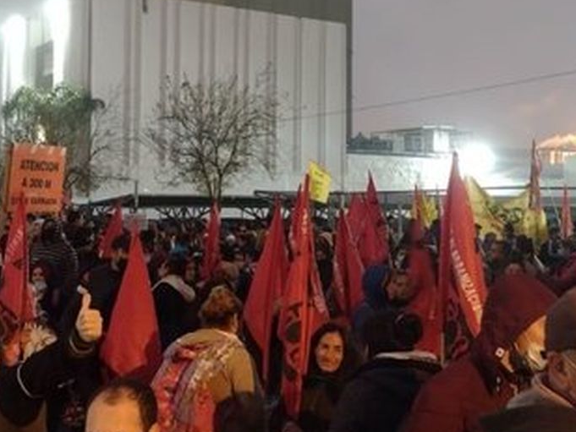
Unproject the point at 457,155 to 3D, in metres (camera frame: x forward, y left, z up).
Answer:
(6.46, -1.22, 0.44)

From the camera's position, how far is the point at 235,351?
194 inches

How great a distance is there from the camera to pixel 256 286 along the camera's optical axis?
745 cm

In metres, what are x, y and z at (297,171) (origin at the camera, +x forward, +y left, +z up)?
(64.05, -0.67, 3.23)

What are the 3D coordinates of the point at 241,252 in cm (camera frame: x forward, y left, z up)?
(1613, 82, -63)

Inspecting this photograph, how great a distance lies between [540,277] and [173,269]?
11.6ft

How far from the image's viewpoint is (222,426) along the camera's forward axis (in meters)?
4.82

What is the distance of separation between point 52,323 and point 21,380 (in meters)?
5.95

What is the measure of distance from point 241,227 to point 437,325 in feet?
54.3

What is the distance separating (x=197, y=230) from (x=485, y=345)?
1865cm

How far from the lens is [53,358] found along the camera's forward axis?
341 centimetres

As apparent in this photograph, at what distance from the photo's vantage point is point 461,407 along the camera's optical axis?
3.20m

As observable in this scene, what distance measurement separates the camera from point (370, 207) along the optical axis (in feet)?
35.8

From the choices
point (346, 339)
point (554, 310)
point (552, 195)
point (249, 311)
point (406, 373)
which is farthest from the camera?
point (552, 195)

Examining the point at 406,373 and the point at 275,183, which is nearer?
the point at 406,373

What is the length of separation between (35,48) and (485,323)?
6327 centimetres

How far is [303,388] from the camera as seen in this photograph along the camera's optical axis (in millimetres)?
5248

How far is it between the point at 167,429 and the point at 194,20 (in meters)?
58.1

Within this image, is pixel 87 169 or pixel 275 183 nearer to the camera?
pixel 87 169

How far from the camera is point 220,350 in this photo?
489 cm

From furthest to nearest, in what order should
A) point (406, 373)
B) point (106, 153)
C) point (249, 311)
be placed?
point (106, 153), point (249, 311), point (406, 373)

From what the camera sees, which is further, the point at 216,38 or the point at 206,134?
the point at 216,38

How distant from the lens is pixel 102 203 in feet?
112
